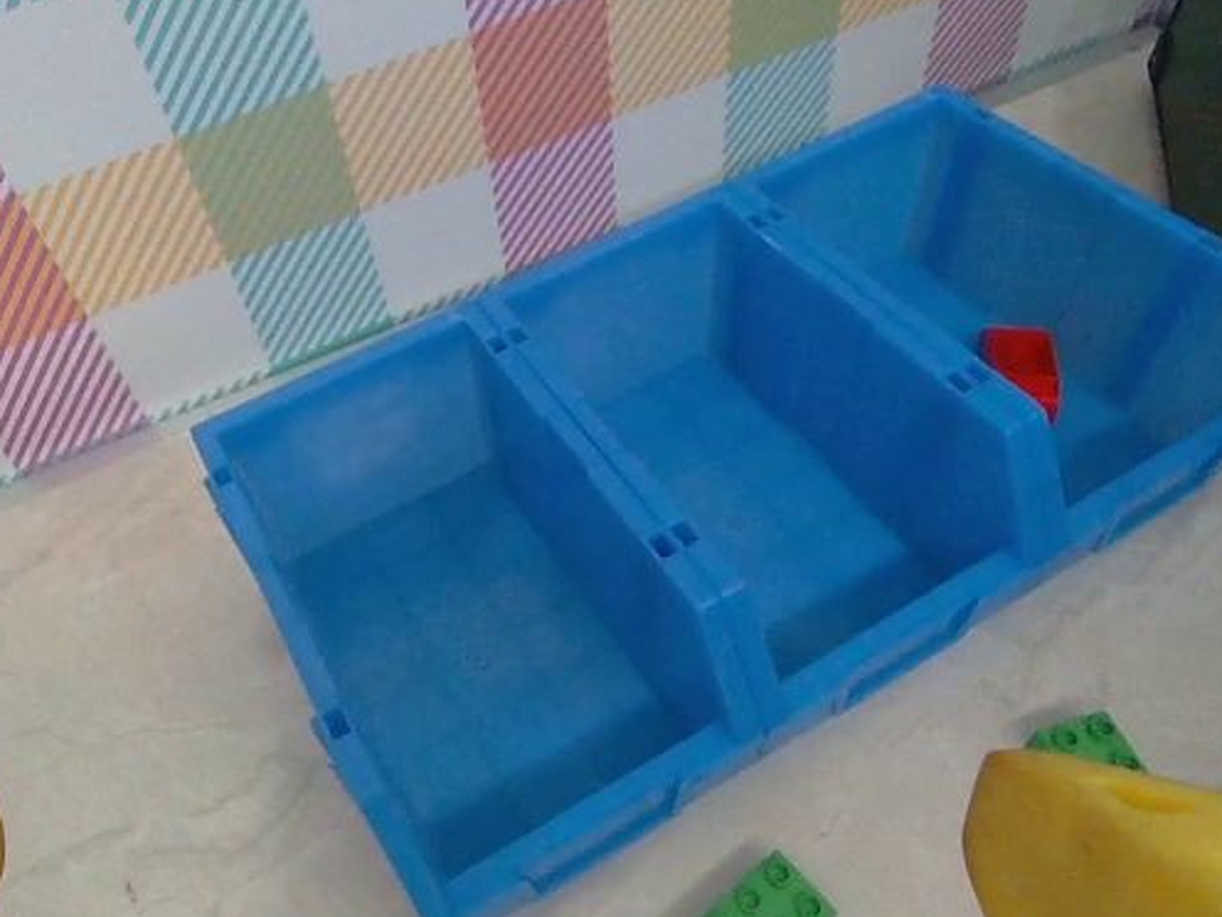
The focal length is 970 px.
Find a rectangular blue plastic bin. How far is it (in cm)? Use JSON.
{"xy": [964, 218], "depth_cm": 56.9}
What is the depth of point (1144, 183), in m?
0.636
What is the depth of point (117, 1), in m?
0.457
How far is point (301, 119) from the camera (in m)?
0.538
